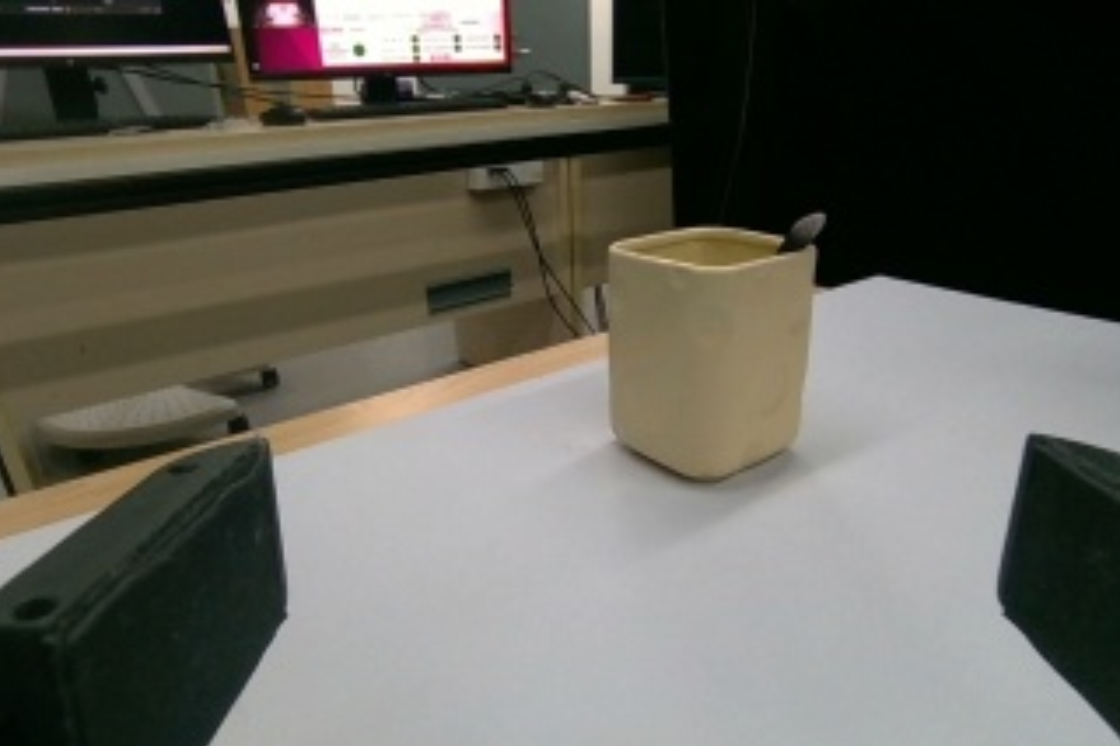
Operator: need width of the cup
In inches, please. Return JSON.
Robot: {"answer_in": 3.8}
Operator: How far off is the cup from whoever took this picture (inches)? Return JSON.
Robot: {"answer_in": 13.5}
